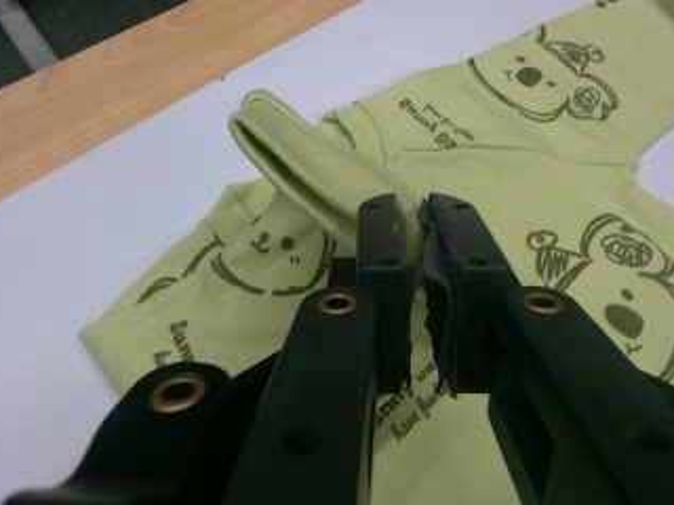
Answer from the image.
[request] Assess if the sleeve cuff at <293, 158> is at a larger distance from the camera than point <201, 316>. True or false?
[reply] False.
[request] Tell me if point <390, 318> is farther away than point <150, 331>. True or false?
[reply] False.
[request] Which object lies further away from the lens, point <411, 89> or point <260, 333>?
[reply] point <411, 89>
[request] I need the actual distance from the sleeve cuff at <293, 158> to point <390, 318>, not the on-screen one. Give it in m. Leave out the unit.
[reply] 0.07
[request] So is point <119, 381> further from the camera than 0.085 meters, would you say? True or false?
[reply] True.
